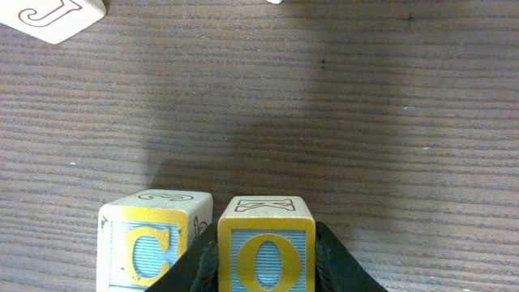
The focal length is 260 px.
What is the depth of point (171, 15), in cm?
11.2
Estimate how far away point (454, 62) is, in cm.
10.3
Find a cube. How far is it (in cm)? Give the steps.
Position in the image: (265, 223)
Edges: (218, 244), (315, 243)
Span in the image = √((315 - 218)² + (244 - 243)²) = 97 px
Actual span ≈ 2.8 cm
Depth = focal length × actual span / span in the image = 260 × 2.8 / 97 = 7.5 cm
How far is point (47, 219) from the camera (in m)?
0.12
